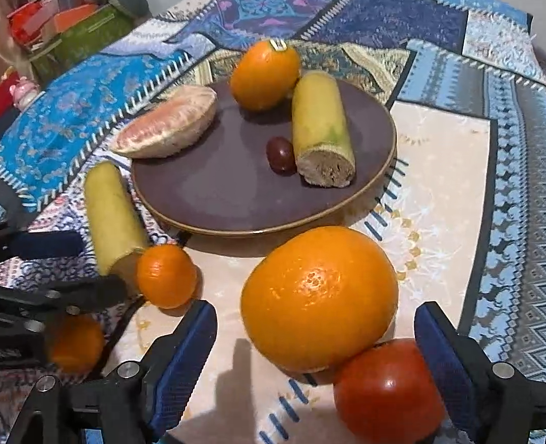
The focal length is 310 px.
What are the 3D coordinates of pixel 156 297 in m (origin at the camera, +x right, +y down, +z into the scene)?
(-0.061, 0.038, 0.151)

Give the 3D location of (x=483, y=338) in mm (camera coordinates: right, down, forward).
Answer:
(106, 60, 126)

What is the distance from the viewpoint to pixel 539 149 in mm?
182

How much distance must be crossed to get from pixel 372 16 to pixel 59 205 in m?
0.45

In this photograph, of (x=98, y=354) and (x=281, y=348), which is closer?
(x=281, y=348)

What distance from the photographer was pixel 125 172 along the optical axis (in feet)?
0.80

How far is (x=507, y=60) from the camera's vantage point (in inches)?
10.65

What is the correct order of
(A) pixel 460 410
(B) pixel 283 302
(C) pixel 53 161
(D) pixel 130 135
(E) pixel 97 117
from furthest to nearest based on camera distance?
(E) pixel 97 117, (C) pixel 53 161, (D) pixel 130 135, (B) pixel 283 302, (A) pixel 460 410

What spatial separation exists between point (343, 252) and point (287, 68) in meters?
0.17

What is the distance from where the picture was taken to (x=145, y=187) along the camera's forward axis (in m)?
0.20

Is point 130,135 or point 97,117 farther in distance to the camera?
point 97,117

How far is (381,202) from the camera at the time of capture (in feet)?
0.61

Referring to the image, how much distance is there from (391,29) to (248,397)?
1.387 feet

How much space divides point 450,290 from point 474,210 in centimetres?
5.9

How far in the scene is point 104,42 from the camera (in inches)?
46.60

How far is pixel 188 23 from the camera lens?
1.390 feet

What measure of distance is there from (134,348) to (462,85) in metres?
0.35

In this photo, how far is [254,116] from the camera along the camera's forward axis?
0.826ft

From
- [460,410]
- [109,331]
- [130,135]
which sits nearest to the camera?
[460,410]

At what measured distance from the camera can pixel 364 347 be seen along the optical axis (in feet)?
0.36

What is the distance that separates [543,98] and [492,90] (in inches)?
2.90

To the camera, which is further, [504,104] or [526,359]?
[504,104]

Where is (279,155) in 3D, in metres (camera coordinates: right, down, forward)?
(0.004, -0.043, 0.201)
